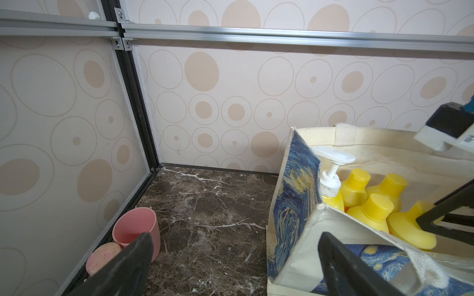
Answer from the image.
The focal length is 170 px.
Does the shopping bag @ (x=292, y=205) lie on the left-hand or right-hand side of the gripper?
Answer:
Right.
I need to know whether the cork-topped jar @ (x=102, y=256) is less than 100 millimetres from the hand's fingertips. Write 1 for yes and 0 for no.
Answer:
0
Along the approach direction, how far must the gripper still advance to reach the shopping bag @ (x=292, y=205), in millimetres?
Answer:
147 millimetres.
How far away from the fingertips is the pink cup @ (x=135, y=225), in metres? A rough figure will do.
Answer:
0.36 metres.
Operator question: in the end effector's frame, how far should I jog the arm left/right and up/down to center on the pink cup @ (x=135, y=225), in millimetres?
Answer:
218 millimetres to the left / 220 millimetres down.
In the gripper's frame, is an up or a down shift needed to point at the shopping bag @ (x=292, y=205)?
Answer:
Down.
